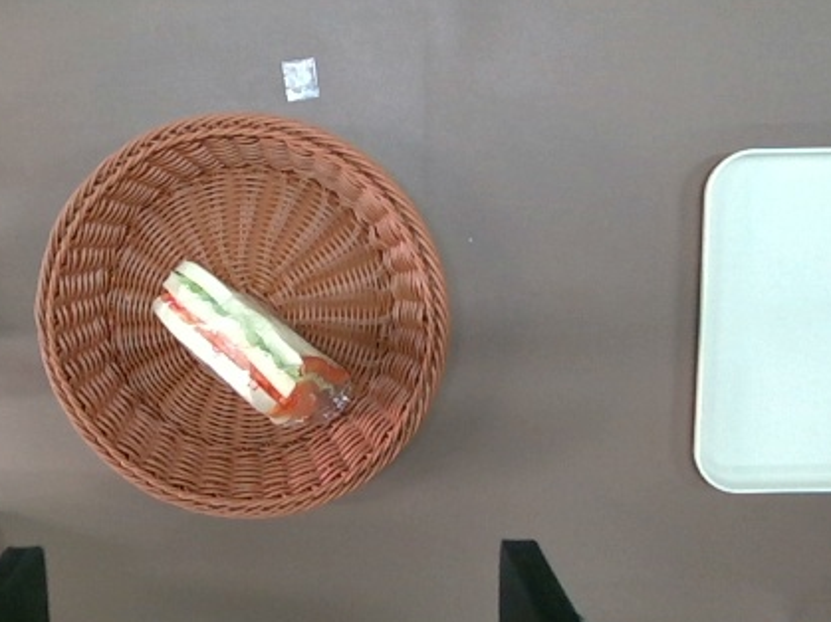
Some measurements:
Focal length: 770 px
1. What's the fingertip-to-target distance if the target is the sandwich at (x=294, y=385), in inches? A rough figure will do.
around 13 inches
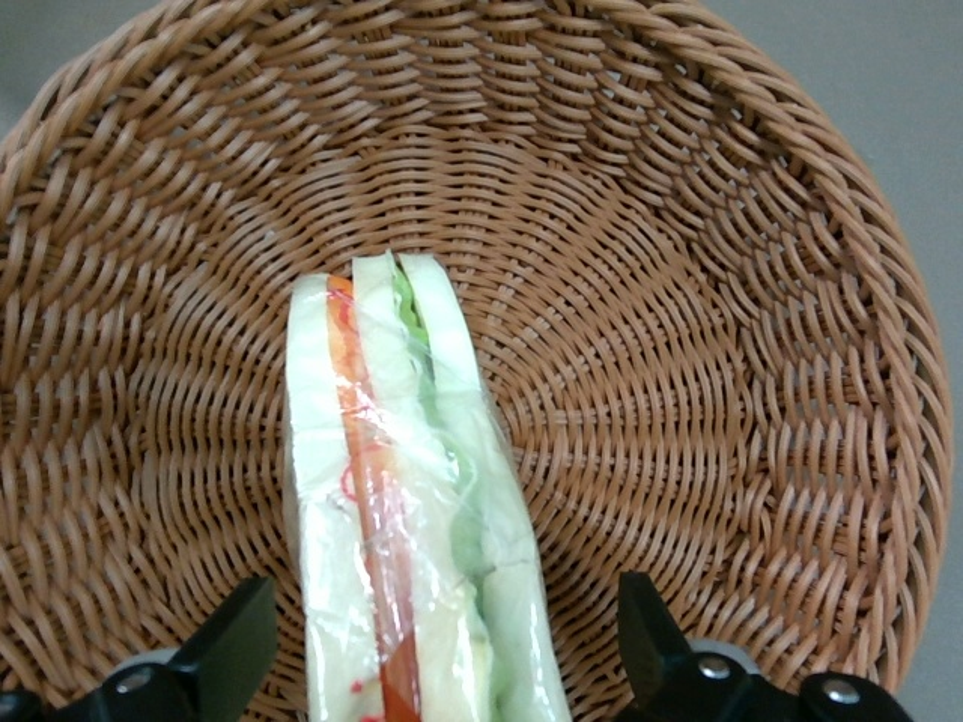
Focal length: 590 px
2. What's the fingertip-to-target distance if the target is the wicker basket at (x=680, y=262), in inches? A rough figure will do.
around 5 inches
